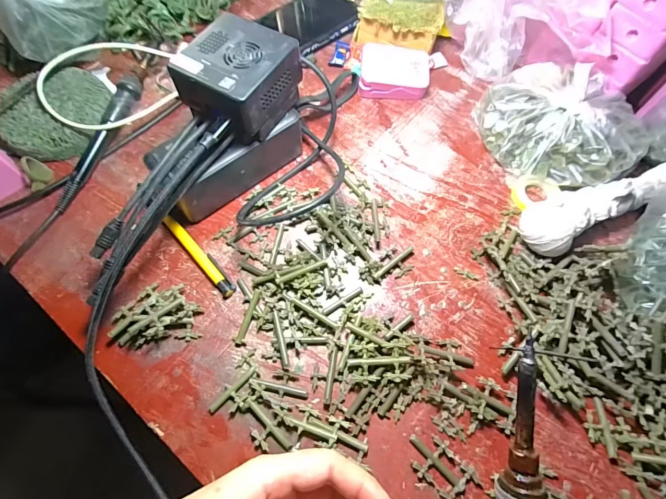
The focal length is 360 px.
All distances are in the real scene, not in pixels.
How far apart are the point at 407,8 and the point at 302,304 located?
13.34 inches

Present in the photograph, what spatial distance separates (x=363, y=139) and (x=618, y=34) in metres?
0.238

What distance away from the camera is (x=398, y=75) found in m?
0.377

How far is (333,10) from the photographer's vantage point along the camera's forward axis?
61.6cm

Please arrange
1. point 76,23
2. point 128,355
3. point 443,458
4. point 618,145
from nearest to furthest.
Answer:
point 443,458 < point 128,355 < point 618,145 < point 76,23

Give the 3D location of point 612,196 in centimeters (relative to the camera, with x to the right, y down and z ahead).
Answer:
(23.6, -4.5, 30.1)

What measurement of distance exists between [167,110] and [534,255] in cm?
39.5

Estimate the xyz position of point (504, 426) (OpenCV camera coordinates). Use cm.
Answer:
(12.3, 12.7, 25.7)

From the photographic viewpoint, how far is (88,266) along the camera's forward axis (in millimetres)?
314

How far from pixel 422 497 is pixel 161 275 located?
262mm

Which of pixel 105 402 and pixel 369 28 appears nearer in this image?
pixel 105 402

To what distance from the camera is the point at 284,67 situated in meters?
0.284

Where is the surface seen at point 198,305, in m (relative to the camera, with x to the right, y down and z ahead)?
(-0.109, 0.045, 0.293)

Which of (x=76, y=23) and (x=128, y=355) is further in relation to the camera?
(x=76, y=23)

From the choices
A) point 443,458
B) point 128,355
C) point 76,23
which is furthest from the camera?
point 76,23

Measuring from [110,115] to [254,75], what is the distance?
18.5 centimetres

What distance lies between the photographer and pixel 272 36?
0.287 metres

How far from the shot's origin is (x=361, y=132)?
1.235 feet

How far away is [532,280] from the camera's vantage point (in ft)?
0.980

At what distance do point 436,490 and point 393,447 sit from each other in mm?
38

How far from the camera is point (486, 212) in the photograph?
1.098 ft

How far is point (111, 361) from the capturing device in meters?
0.282

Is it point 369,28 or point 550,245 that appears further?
point 369,28
